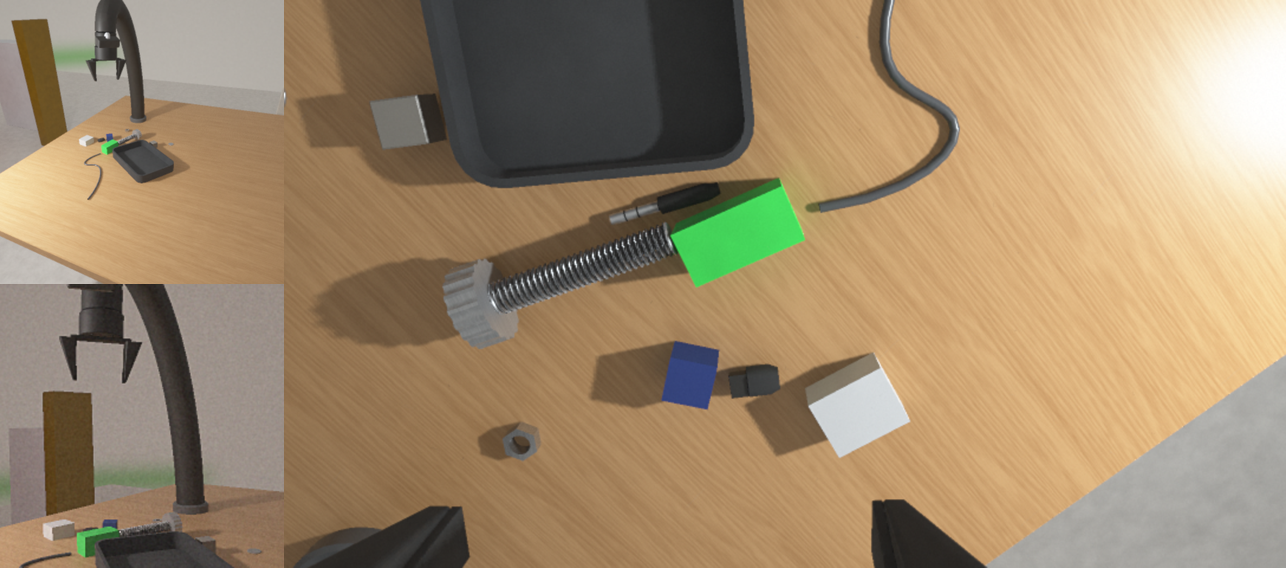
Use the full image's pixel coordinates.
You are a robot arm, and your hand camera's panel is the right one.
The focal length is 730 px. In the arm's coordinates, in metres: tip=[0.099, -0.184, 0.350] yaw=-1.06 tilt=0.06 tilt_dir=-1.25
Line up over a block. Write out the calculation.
Block: pixel (737, 232)
Spot straight below the gripper: (718, 239)
Offset right in the picture ≈ 0.010 m
Offset up in the picture ≈ 0.004 m
Picture right, in the arm's axes = (cos(yaw), sin(yaw)) = (cos(-1.06), sin(-1.06)) = (0.489, -0.872)
Picture up, in the arm's axes = (-sin(yaw), cos(yaw)) = (0.872, 0.489)
Move = offset right × picture right + offset up × picture up = 0.010 × (0.489, -0.872) + 0.004 × (0.872, 0.489) = (0.008, -0.007) m
New position = tip + move = (0.099, -0.184) + (0.008, -0.007) = (0.107, -0.191) m
Distance to move = √(0.008² + (-0.007)²) = 0.011 m
Already lined up (within 0.02 m)? 0.011 < 0.02, so yes
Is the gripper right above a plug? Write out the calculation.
Plug: pixel (669, 202)
Spot straight below the gripper: (718, 239)
Offset right in the picture ≈ -0.028 m
Offset up in the picture ≈ 0.017 m
Picture right, in the arm's axes = (cos(yaw), sin(yaw)) = (cos(-1.06), sin(-1.06)) = (0.489, -0.872)
Picture up, in the arm's axes = (-sin(yaw), cos(yaw)) = (0.872, 0.489)
Move = offset right × picture right + offset up × picture up = -0.028 × (0.489, -0.872) + 0.017 × (0.872, 0.489) = (0.001, 0.033) m
New position = tip + move = (0.099, -0.184) + (0.001, 0.033) = (0.100, -0.151) m
Distance to move = √(0.001² + 0.033²) = 0.033 m
Lined up (within 0.02 m)? 0.033 ≥ 0.02, so no
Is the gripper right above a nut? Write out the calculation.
Nut: pixel (518, 448)
Spot straight below the gripper: (718, 239)
Offset right in the picture ≈ -0.132 m
Offset up in the picture ≈ -0.136 m
Picture right, in the arm's axes = (cos(yaw), sin(yaw)) = (cos(-1.06), sin(-1.06)) = (0.489, -0.872)
Picture up, in the arm's axes = (-sin(yaw), cos(yaw)) = (0.872, 0.489)
Move = offset right × picture right + offset up × picture up = -0.132 × (0.489, -0.872) + (-0.136) × (0.872, 0.489) = (-0.183, 0.049) m
New position = tip + move = (0.099, -0.184) + (-0.183, 0.049) = (-0.084, -0.135) m
Distance to move = √((-0.183)² + 0.049²) = 0.189 m
Lined up (within 0.02 m)? 0.189 ≥ 0.02, so no
